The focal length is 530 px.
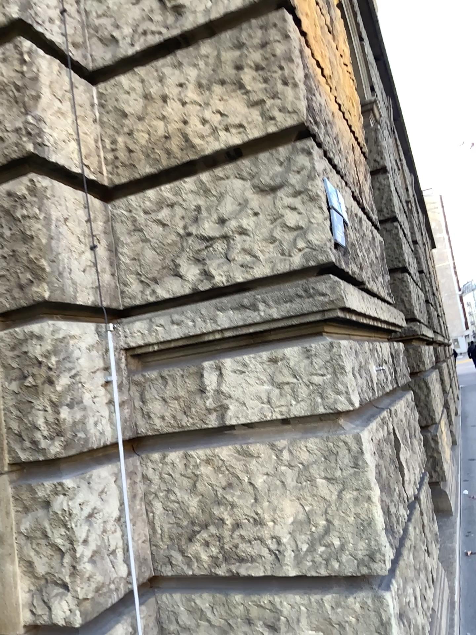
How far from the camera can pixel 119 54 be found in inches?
85.5

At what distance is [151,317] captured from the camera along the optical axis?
6.64 feet

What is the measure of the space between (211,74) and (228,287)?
82 cm

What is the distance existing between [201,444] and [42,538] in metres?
0.61

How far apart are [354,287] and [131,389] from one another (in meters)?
0.94

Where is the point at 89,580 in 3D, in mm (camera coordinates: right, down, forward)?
(-464, 847, 1658)

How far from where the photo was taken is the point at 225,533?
6.13 feet

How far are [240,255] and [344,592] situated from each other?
1192 millimetres

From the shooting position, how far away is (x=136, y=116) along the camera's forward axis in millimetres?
2125

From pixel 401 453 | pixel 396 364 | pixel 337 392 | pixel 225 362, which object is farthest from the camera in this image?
pixel 396 364

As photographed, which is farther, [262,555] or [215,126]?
[215,126]

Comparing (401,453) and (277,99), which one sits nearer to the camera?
(277,99)

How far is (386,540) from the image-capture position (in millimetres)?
2074

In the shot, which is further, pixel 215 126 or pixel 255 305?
pixel 215 126

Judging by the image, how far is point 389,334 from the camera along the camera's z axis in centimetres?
274

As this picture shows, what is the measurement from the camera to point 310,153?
6.18ft

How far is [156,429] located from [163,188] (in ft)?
3.06

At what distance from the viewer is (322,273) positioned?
5.94 ft

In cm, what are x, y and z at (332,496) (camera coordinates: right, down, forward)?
(31, 61, 173)

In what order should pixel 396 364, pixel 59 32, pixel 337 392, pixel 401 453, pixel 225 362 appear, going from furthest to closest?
pixel 396 364 → pixel 401 453 → pixel 59 32 → pixel 225 362 → pixel 337 392

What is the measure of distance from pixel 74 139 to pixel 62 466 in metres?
1.21

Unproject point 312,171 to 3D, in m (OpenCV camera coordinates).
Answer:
(0.27, -0.49, 1.86)

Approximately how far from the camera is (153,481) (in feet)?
6.49
